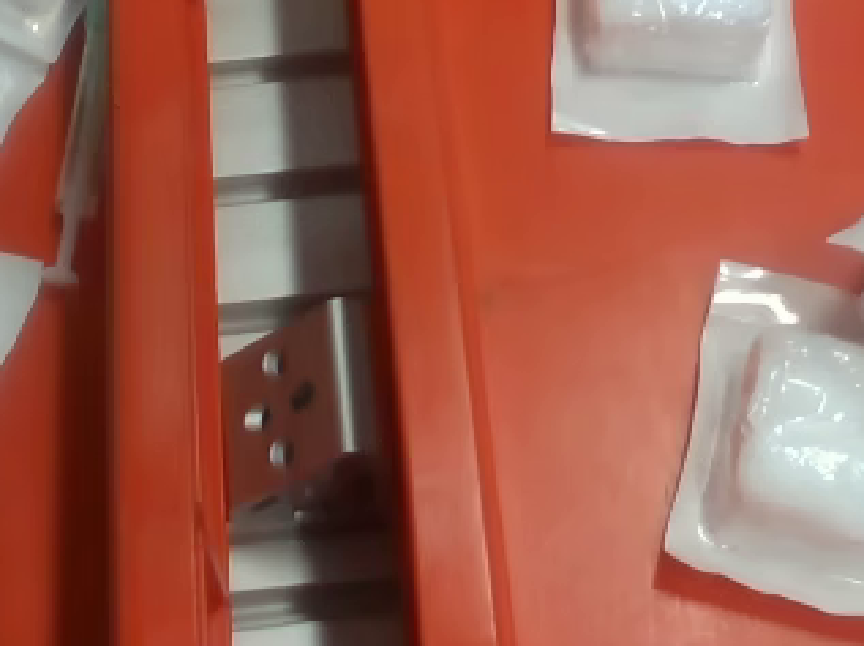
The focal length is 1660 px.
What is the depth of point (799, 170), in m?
0.461
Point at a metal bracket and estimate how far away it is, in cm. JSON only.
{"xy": [301, 426], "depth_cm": 39.4}
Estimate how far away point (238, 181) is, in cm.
46.0
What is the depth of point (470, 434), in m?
0.343
